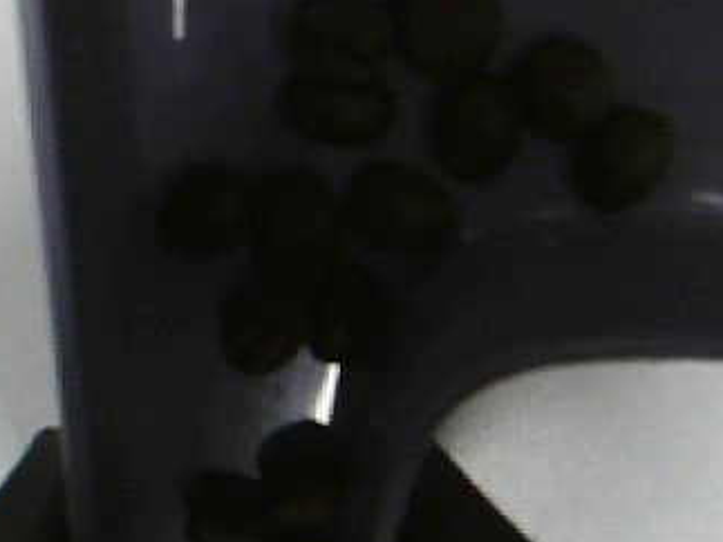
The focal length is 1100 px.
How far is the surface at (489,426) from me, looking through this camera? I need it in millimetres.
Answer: 132mm
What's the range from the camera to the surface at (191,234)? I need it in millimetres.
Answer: 115mm
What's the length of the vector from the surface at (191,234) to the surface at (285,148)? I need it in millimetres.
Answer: 13mm
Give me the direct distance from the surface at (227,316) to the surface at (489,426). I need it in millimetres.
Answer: 33mm
